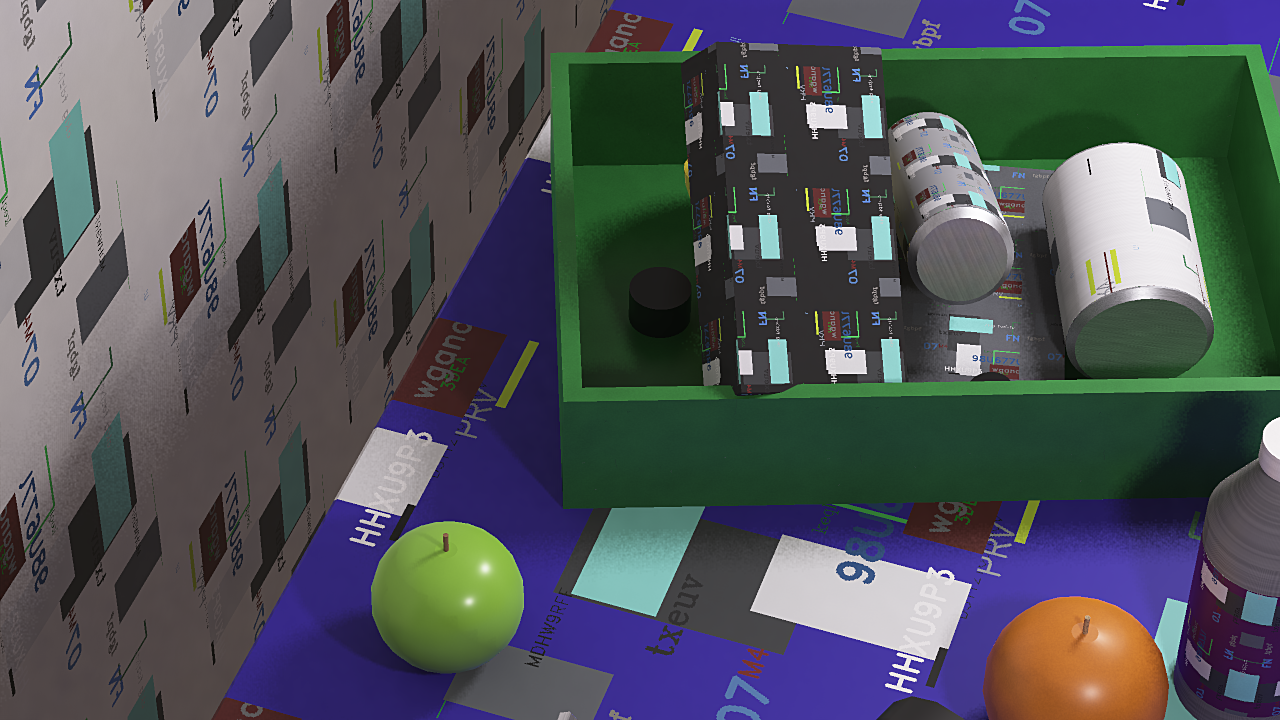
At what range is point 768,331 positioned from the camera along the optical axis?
162.0 centimetres

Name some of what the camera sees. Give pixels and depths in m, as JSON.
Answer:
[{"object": "can", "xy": [946, 211], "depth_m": 1.653}]

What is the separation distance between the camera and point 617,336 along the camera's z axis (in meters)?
1.746

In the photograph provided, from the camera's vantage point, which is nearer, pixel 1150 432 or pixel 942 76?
pixel 1150 432

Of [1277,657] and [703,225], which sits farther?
[703,225]

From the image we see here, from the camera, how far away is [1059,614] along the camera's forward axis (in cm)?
152.1

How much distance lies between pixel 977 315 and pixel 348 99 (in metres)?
0.700

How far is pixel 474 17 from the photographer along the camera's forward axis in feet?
8.327

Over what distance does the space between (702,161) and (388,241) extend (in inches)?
33.35

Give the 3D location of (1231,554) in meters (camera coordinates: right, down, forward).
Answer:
(0.262, 0.086, 1.496)

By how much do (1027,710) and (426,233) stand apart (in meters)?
1.130

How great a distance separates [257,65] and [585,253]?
410mm

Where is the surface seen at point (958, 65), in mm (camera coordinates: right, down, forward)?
(170, -157, 1801)

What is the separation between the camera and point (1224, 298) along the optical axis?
1775mm

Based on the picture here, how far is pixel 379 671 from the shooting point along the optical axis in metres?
1.587

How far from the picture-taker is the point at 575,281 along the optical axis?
5.478 ft

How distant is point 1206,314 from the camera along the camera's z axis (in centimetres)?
167.5

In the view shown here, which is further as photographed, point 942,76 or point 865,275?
point 942,76
